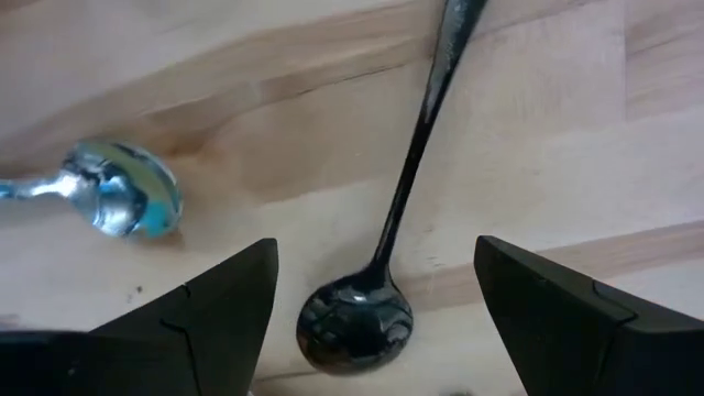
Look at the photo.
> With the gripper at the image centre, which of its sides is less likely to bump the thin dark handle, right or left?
left
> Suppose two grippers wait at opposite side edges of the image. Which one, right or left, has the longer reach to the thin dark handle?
left
